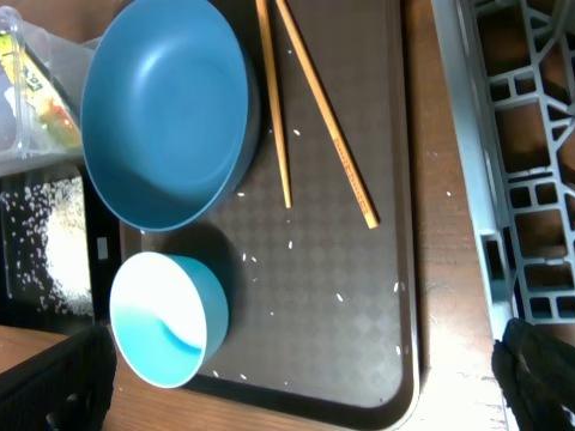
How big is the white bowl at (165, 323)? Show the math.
Actual span ≈ 11.6 cm
Opposite edges: (169, 255), (169, 387)
Apparent span = 387 - 255 = 132 px
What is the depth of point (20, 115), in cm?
33.3
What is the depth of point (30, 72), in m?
0.344
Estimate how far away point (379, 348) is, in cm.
29.1
